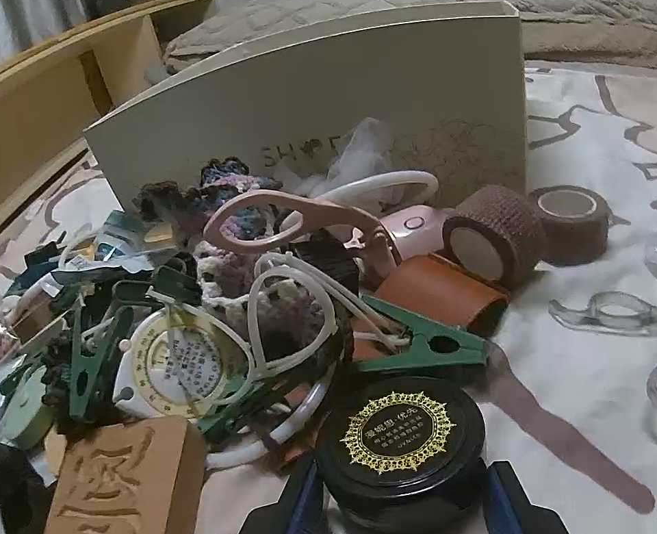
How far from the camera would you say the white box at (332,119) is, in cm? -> 22.4 centimetres
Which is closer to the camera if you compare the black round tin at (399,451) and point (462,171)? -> The black round tin at (399,451)
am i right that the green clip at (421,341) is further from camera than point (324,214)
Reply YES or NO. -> NO
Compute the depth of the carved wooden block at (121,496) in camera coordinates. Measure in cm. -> 12.1 centimetres
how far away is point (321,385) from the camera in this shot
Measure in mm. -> 142 millimetres
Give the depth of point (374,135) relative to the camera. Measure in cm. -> 20.2 centimetres
